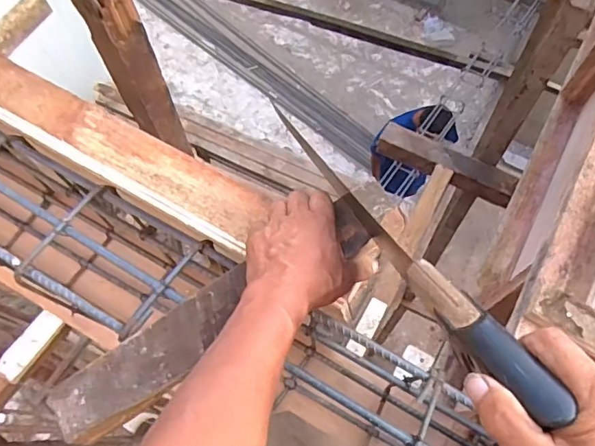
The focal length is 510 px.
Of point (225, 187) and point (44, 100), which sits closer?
point (225, 187)

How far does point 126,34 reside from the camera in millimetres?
588

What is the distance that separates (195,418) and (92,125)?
0.448 meters

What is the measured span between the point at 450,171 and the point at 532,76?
0.914ft

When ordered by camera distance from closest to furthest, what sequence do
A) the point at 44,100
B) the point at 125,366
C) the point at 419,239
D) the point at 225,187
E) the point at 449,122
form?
the point at 125,366, the point at 225,187, the point at 44,100, the point at 419,239, the point at 449,122

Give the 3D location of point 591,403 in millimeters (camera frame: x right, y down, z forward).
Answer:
(153, 94, 255)

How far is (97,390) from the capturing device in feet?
1.617

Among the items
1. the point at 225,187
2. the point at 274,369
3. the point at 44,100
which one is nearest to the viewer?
the point at 274,369

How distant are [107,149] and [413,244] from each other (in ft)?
2.032

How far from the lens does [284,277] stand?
0.429 metres

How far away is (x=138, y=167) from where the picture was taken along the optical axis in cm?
60.5

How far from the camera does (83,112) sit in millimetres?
630

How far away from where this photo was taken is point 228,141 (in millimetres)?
2852

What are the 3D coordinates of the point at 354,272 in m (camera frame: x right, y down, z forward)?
(0.056, 0.049, 0.491)

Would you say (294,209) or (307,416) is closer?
(294,209)

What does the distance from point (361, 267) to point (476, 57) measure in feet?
7.499

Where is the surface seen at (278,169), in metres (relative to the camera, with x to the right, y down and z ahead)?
(-0.102, -0.291, 2.749)

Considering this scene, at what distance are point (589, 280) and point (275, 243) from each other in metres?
0.345

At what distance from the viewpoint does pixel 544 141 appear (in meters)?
1.044

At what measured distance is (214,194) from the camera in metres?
0.582

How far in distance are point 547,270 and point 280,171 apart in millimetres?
2222

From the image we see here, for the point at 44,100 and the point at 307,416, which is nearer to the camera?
the point at 44,100

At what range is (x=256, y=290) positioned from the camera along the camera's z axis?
0.426 metres
